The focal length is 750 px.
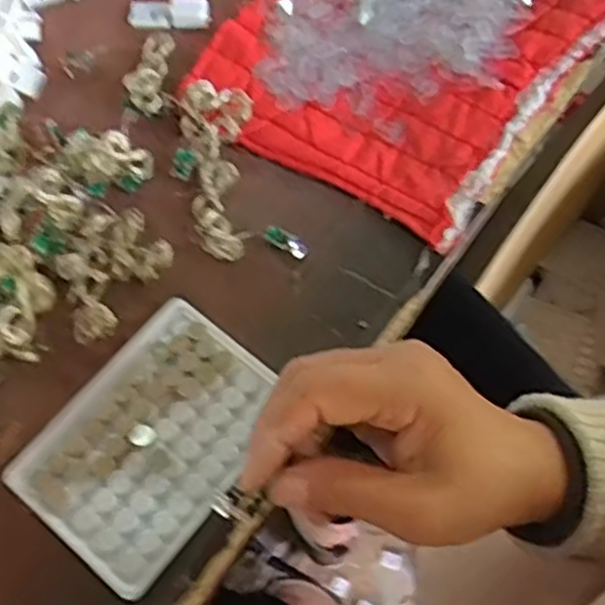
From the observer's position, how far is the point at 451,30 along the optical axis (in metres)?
0.509

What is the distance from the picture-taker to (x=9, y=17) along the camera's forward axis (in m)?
0.500

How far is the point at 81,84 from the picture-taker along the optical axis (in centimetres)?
51.8

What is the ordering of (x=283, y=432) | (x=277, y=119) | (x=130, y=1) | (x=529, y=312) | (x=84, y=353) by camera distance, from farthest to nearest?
(x=529, y=312) > (x=130, y=1) > (x=277, y=119) > (x=84, y=353) > (x=283, y=432)

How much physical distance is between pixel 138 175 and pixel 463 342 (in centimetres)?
28.6

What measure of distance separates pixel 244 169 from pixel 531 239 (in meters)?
0.792

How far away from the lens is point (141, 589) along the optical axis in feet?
1.276

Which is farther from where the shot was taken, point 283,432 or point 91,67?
point 91,67

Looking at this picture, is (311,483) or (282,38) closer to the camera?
(311,483)

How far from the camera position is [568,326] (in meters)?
1.053

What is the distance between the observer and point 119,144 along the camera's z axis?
47.6 cm

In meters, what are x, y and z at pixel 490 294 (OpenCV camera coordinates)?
(0.310, -0.015, 1.232)

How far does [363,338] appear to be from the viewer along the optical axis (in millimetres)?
445

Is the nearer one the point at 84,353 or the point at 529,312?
the point at 84,353

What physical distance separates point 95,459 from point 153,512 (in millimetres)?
43

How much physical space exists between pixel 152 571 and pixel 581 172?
35.43 inches

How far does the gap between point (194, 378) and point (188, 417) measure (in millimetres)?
21

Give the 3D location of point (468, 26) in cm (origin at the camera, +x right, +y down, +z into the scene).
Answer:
(11.7, -19.4, 51.3)

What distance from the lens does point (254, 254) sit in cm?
46.1

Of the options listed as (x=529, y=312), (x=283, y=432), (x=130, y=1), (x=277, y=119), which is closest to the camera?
(x=283, y=432)

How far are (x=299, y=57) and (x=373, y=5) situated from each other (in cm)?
6.8

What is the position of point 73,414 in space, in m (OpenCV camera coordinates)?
(-0.123, 0.059, 0.422)

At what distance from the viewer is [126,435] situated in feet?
1.358
